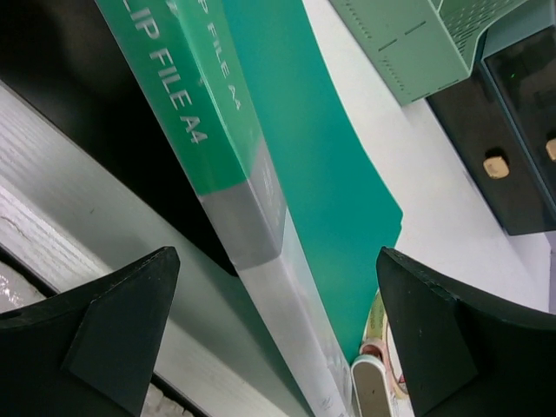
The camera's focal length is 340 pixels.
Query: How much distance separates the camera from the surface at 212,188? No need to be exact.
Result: Approx. 130 millimeters.
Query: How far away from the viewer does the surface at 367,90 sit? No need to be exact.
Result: Approx. 405 millimeters.
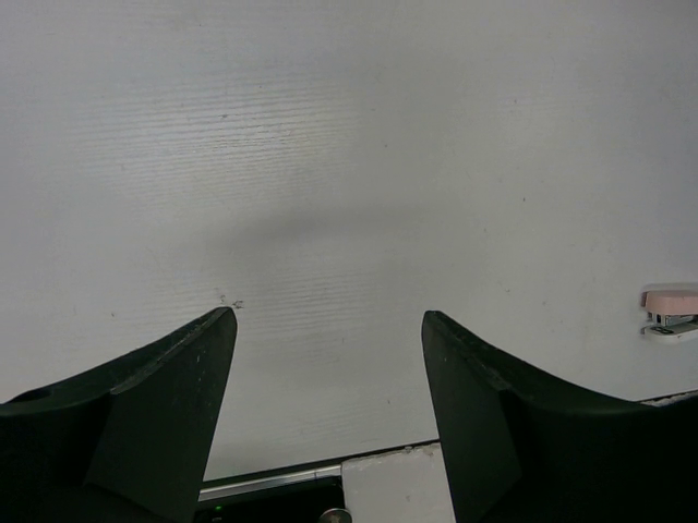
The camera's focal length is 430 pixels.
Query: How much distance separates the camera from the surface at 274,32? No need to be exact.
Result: Approx. 278 millimeters.
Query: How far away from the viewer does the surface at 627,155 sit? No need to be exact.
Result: Approx. 339 millimeters.
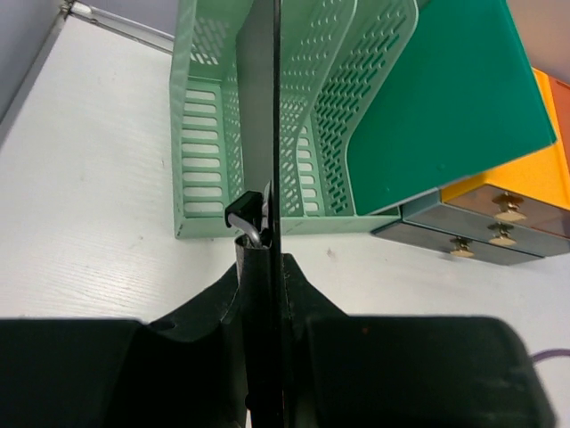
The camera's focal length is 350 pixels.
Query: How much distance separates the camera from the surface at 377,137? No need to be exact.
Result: Approx. 504 millimeters.
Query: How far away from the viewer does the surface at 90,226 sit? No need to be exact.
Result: Approx. 455 millimeters.
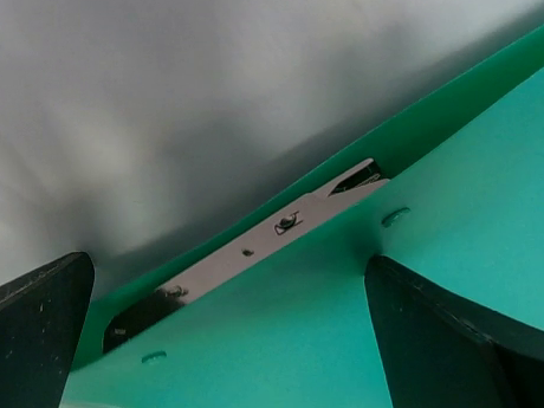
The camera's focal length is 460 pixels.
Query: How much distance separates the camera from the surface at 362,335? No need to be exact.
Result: Approx. 178 millimeters.
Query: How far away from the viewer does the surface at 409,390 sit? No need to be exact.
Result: Approx. 113 millimeters.
